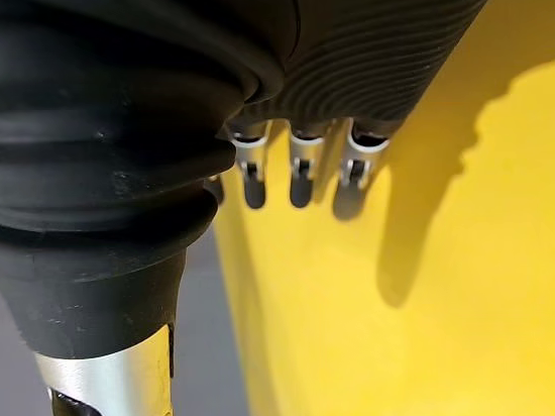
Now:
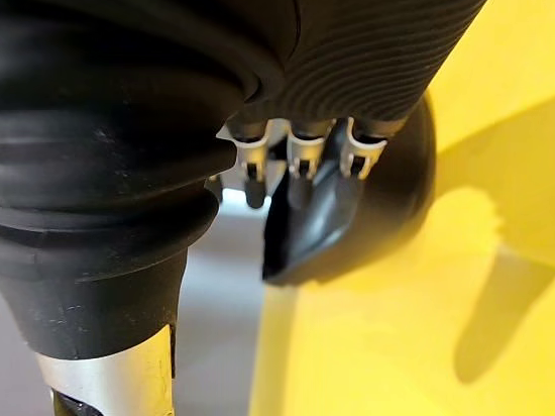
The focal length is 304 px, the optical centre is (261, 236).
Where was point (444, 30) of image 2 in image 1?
on the gripper
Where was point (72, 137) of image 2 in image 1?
on the gripper
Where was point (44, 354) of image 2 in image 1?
on the gripper
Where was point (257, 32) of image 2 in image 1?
on the gripper
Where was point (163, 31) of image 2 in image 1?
on the gripper
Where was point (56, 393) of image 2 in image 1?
on the gripper
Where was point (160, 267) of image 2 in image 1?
on the gripper
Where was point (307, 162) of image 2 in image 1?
on the gripper
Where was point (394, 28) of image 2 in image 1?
on the gripper
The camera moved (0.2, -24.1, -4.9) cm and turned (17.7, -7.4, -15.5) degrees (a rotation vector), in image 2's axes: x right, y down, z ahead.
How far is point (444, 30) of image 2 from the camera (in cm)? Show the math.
In image 1: it moves with the camera, so can't triangulate
Depth by eye ≈ 6.2 cm
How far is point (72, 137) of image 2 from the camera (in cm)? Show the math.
In image 1: it moves with the camera, so can't triangulate
Depth by eye ≈ 4.5 cm
